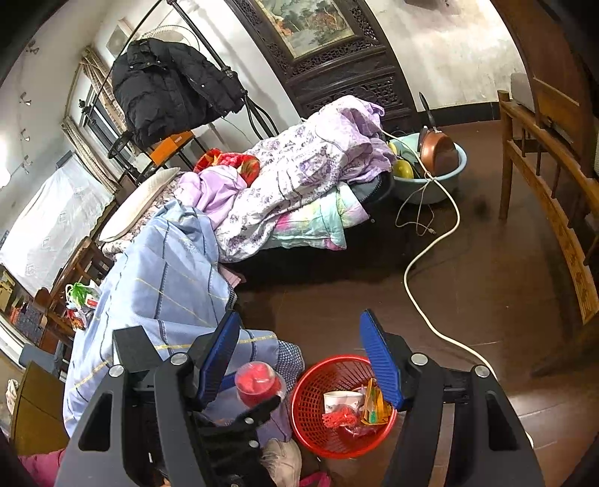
- Please compare point [356, 293] and point [142, 179] and say which is nearer to the camera. Tell me briefly.
- Of point [356, 293] and point [142, 179], the lower depth value goes to point [356, 293].
- Please compare point [231, 412] and point [362, 244] and say which is nearer to the camera. Tell me briefly.
- Of point [231, 412] and point [362, 244], the lower depth value goes to point [231, 412].
- Please compare point [326, 224] and point [371, 292] and say which is nearer to the camera. Tell me briefly.
- Of point [326, 224] and point [371, 292], the lower depth value goes to point [326, 224].
